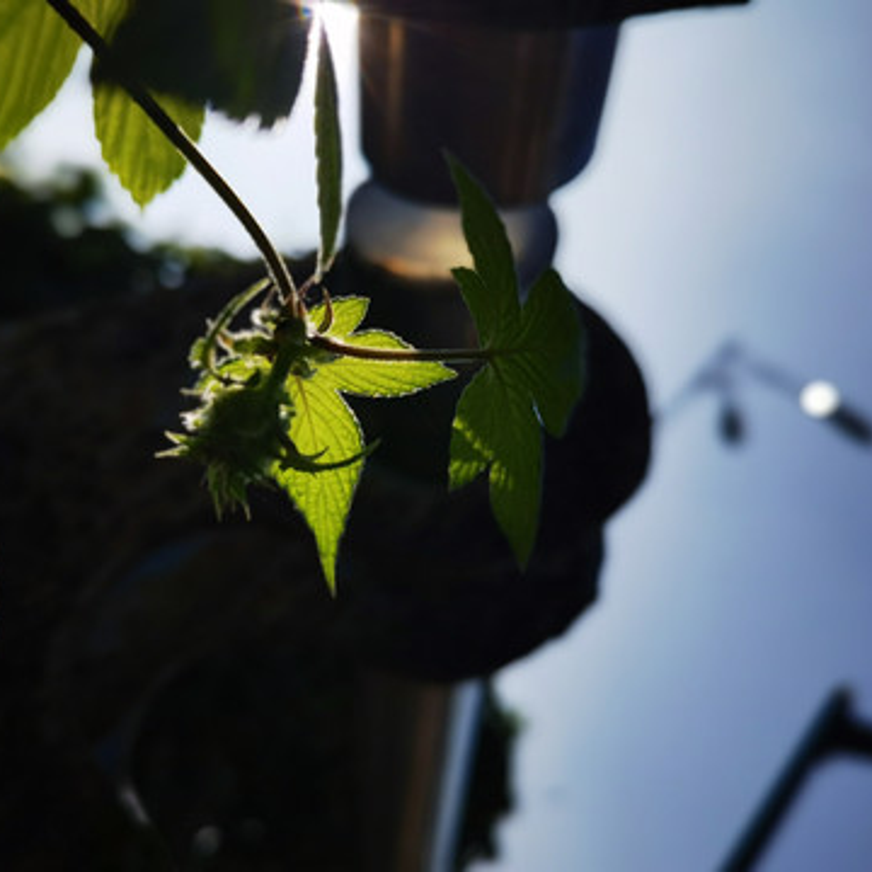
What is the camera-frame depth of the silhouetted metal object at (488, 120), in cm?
35.5
